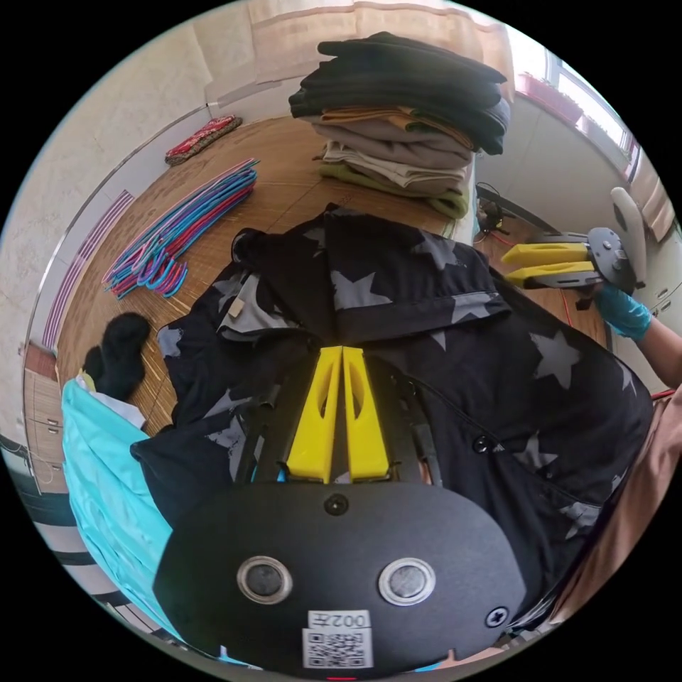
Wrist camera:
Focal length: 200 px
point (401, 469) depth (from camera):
0.058 m
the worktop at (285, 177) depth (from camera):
0.380 m
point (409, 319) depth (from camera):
0.208 m
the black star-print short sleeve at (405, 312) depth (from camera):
0.210 m
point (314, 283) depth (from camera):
0.231 m
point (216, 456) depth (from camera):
0.172 m
